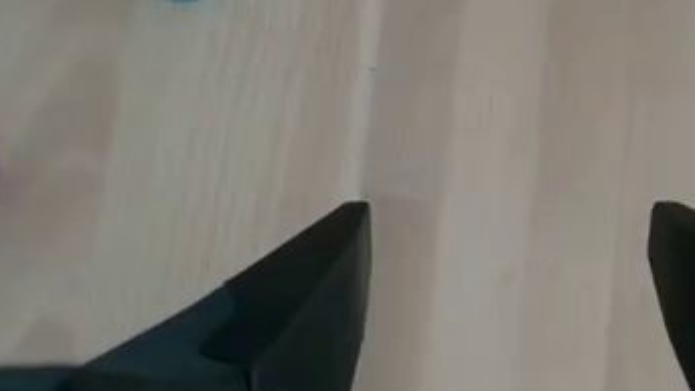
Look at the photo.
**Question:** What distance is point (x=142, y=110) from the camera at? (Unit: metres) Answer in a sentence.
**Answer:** Along the camera's viewing axis, point (x=142, y=110) is 0.252 m out.

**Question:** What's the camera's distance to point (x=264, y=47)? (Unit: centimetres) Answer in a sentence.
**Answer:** Point (x=264, y=47) lies at roughly 25.9 cm from the camera.

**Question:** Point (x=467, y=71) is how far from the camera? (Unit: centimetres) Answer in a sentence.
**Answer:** Point (x=467, y=71) sits 31.7 cm from the camera.

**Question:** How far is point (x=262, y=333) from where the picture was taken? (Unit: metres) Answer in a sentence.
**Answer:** In this image, the depth of point (x=262, y=333) is roughly 0.072 m.

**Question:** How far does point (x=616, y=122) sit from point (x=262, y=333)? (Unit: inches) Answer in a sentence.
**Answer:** The direct distance between point (x=262, y=333) and point (x=616, y=122) works out to 11.8 in.

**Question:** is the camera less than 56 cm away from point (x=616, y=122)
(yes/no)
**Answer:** yes

